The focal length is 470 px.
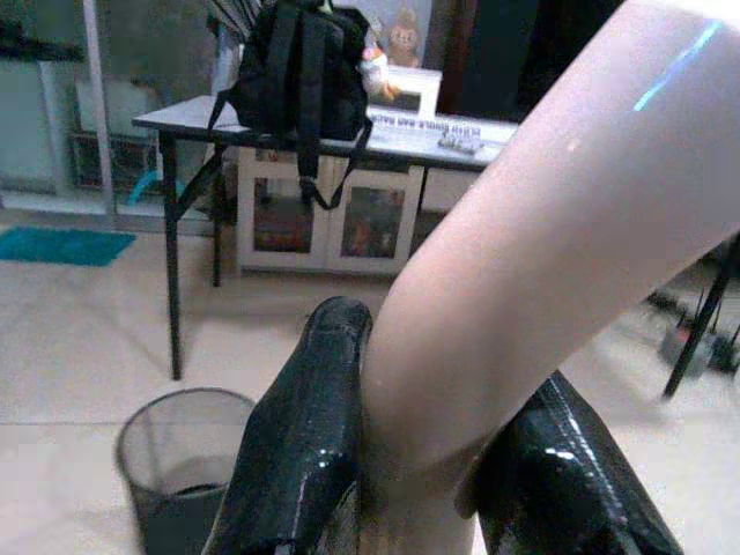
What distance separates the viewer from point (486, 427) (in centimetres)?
6.2

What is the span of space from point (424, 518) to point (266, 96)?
949 mm

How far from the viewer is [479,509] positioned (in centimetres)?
7.1

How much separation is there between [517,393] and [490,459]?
1.1 cm

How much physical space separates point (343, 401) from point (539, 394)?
1.05 inches

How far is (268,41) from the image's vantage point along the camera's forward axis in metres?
0.89

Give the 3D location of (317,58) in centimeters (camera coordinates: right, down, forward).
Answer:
(-9.8, -39.6, 86.2)

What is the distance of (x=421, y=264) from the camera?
63 millimetres

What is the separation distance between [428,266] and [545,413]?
2.4 cm

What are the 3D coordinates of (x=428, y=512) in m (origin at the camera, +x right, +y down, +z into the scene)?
(0.009, 0.035, 0.070)

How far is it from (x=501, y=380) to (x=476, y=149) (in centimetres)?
111.4

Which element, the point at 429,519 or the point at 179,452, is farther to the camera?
the point at 179,452

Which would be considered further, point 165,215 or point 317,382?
point 165,215

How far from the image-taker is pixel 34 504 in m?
0.87

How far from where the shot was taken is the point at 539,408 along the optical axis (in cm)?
6.2

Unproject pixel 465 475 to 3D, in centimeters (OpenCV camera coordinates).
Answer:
(1.3, 2.8, 6.7)

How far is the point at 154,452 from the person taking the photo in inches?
33.14

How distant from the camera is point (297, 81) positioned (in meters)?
0.90

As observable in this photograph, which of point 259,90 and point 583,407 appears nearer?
point 583,407

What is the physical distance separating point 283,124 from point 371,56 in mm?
230

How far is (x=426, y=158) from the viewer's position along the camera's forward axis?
101.7cm

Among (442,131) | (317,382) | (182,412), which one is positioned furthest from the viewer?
(442,131)

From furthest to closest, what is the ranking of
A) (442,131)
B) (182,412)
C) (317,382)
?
(442,131) → (182,412) → (317,382)
